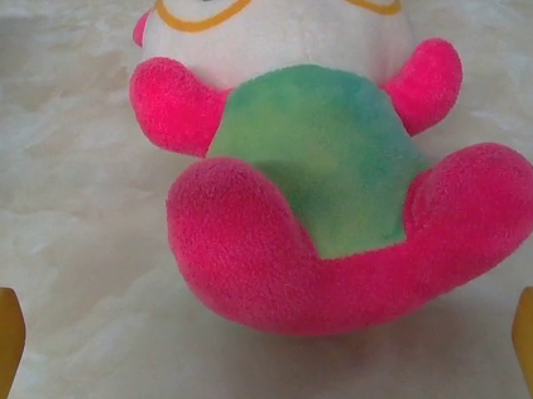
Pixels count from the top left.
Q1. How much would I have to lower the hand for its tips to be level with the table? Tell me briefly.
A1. The tool tip's height over the table is 8.9 cm.

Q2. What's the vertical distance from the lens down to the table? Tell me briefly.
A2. The lens's height over the table is 18.0 cm.

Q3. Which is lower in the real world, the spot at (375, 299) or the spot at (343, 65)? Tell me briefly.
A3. The one that's lower is the spot at (375, 299).

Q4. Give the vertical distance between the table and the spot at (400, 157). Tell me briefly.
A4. The spot at (400, 157) is 5.4 cm above the table.

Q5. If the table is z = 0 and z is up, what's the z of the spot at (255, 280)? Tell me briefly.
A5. Measured up from the table, the spot at (255, 280) is at 6.4 cm.

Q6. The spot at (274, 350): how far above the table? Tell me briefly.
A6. The spot at (274, 350) is 0.0 cm above the table.

